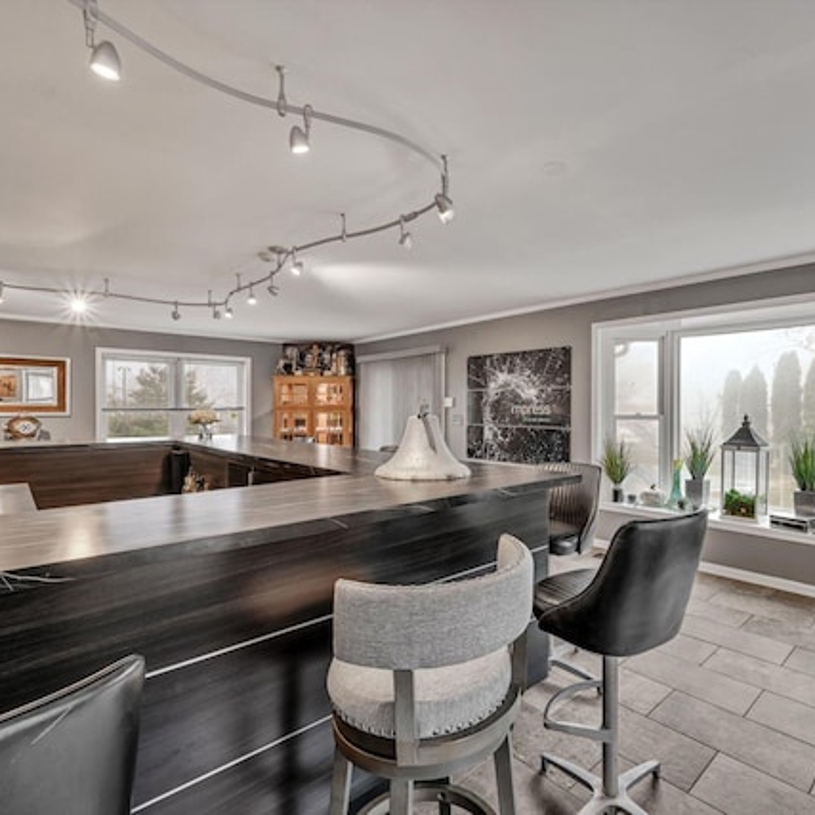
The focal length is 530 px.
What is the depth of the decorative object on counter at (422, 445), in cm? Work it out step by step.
Edge pixels: (374, 472), (470, 472)
Actual size ≈ 39.1 cm
Size in the image = 470 - 374 = 96 px
Distance = focal length * actual size / size in the image = 530 * 39.1 / 96 = 215.9 cm
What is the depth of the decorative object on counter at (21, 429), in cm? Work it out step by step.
Edge pixels: (3, 431), (45, 431)
Actual size ≈ 33.9 cm
Size in the image = 45 - 3 = 42 px
Distance = focal length * actual size / size in the image = 530 * 33.9 / 42 = 427.8 cm
